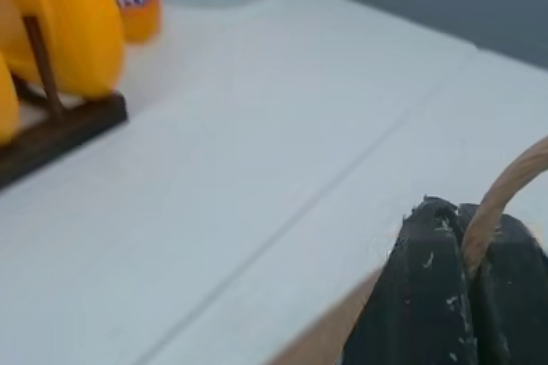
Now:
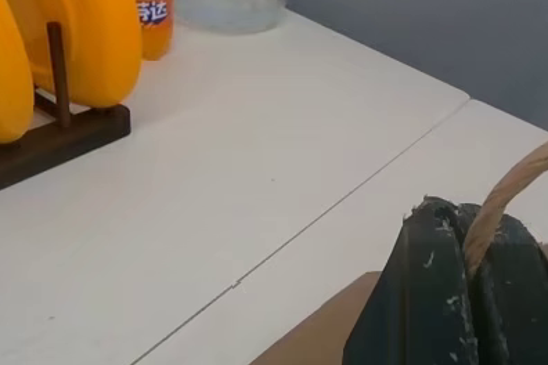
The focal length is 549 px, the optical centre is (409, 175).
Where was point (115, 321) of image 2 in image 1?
[126, 313]
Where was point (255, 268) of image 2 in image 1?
[263, 247]
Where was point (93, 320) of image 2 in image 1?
[104, 314]
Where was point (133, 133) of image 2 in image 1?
[129, 120]
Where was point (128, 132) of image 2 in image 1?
[123, 119]
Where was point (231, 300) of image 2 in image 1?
[242, 282]
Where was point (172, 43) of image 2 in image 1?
[161, 22]
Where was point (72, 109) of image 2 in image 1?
[63, 101]
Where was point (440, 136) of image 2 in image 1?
[446, 92]
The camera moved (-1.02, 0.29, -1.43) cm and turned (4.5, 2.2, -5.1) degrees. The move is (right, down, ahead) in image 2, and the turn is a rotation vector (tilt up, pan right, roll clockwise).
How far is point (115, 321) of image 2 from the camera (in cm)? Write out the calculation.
Same point in image 1: (126, 313)
Lens distortion: small
With the camera's turn undone = (126, 313) rotated by (-4.5, -2.2, 5.1) degrees = (79, 335)
Disparity in x = 79 − 115 = -36 px
Pixels from centre = 79 − 409 = -330 px
Depth = (focal length × move right − pixels from centre × move ahead) ÷ disparity = (549 × (-1.02) − (-330) × (-1.43)) ÷ (-36) = (-559.98 − 471.9) ÷ (-36) = -1031.88 ÷ (-36) = 28.7 cm
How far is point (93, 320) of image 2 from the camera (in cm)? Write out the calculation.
Same point in image 1: (104, 314)
Lens distortion: small
With the camera's turn undone = (104, 314) rotated by (-4.5, -2.2, 5.1) degrees = (55, 334)
Disparity in x = 55 − 93 = -38 px
Pixels from centre = 55 − 409 = -354 px
Depth = (focal length × move right − pixels from centre × move ahead) ÷ disparity = (549 × (-1.02) − (-354) × (-1.43)) ÷ (-38) = (-559.98 − 506.22) ÷ (-38) = -1066.2 ÷ (-38) = 28.1 cm
